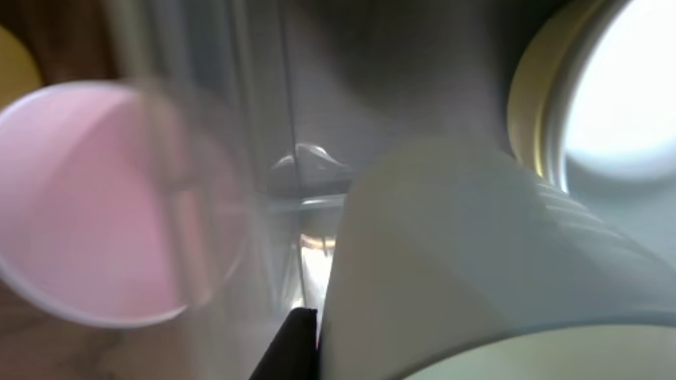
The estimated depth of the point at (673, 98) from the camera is one hundred ninety-eight millimetres.
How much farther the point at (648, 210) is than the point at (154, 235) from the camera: twenty-seven millimetres.
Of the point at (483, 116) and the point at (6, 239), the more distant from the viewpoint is the point at (483, 116).
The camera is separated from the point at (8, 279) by one hundred twenty-eight millimetres.
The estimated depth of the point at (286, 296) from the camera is two hundred thirty-six millimetres.
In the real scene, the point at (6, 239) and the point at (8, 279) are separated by thirteen millimetres, point to point.
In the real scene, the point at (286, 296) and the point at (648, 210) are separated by one hundred seventy-seven millimetres, point to point.
